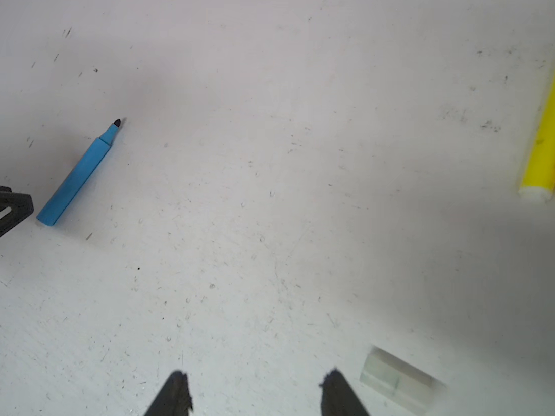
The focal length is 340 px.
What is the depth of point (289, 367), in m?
0.22
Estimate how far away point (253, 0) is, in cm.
34.5
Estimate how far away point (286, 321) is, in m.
0.23
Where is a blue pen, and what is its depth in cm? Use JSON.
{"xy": [100, 148], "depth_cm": 33.5}
